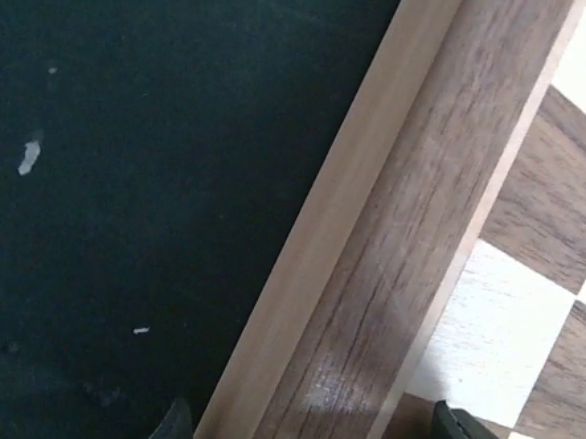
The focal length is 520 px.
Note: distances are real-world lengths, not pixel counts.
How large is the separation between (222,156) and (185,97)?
0.48 inches

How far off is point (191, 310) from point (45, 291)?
1.01 inches

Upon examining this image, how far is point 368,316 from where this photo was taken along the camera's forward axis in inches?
3.28

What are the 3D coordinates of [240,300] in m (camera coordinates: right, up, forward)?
(-0.010, -0.016, 0.104)

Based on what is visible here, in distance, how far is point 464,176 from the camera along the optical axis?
8.6 centimetres

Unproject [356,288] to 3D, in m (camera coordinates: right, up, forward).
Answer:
(0.010, -0.011, 0.082)

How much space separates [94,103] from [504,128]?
0.069 meters

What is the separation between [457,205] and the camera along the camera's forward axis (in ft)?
0.284

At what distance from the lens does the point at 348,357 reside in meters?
0.083

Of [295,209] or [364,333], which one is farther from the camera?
[295,209]

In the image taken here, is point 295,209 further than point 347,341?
Yes

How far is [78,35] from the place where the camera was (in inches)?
3.42

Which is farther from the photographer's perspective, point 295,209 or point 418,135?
point 295,209

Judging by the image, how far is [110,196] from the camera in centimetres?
9.2

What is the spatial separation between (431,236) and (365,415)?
1.28 inches

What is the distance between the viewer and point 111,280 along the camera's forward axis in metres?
0.094

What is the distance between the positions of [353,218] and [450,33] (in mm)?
33

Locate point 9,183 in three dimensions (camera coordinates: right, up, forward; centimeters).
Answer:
(-4.6, 0.6, 8.6)

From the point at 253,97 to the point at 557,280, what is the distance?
69mm

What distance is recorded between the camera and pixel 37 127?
0.283ft

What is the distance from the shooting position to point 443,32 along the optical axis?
0.085 meters
